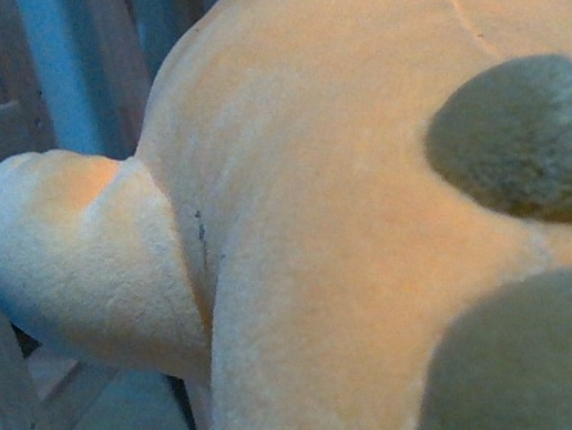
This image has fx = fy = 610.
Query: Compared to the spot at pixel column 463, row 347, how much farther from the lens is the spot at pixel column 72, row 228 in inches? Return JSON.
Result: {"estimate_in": 2.4}
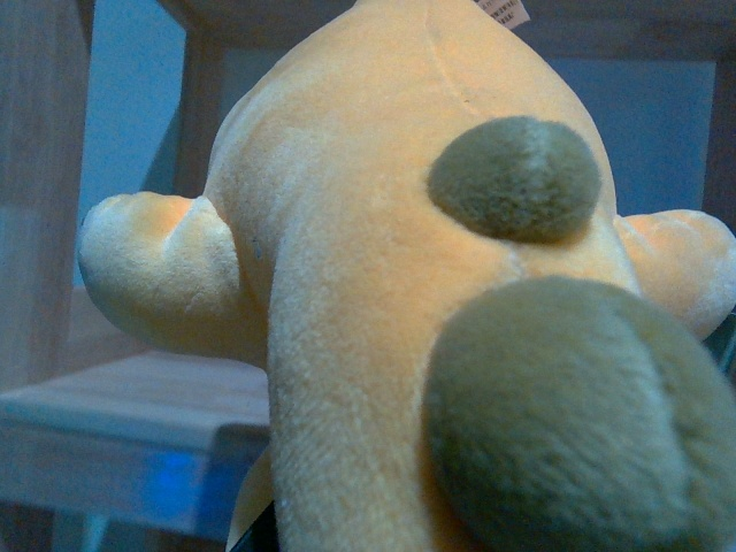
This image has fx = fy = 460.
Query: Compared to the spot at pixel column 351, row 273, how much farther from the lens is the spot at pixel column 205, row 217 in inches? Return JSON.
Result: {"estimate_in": 2.3}
